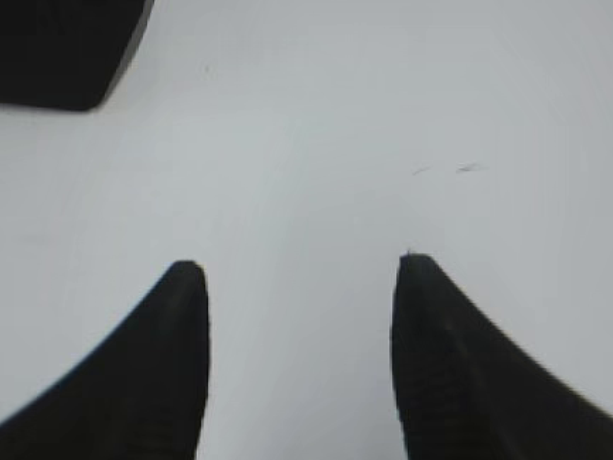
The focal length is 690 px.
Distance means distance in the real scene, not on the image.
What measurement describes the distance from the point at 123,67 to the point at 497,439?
15.22 inches

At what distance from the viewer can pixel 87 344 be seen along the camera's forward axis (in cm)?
33.6

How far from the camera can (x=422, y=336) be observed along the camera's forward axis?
0.10m

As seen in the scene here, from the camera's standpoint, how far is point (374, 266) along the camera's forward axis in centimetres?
36.1

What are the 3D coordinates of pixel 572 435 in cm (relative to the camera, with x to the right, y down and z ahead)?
(2.7, 2.1, 7.3)

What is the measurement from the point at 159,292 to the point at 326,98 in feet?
1.06

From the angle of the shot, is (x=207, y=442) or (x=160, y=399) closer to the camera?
(x=160, y=399)

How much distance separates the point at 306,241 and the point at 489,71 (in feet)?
0.55

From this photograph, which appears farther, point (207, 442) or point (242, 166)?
point (242, 166)

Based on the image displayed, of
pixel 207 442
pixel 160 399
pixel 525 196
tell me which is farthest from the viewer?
pixel 525 196

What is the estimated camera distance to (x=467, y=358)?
0.09m

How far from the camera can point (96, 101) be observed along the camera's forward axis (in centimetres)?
39.6

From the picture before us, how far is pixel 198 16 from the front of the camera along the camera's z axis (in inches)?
17.28

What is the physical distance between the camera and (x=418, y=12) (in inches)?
17.67

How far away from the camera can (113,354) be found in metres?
0.09

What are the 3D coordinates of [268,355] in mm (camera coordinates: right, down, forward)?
(-18, 59, 337)

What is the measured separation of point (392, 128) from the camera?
1.322 ft

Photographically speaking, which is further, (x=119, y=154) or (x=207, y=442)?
(x=119, y=154)

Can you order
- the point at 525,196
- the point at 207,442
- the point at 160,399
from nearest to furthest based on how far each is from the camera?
the point at 160,399 < the point at 207,442 < the point at 525,196

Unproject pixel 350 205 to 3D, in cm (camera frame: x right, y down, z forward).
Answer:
(2.4, -1.3, 37.7)

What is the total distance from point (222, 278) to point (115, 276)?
2.10 inches

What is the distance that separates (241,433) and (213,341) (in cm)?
4.4

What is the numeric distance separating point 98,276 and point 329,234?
0.390ft
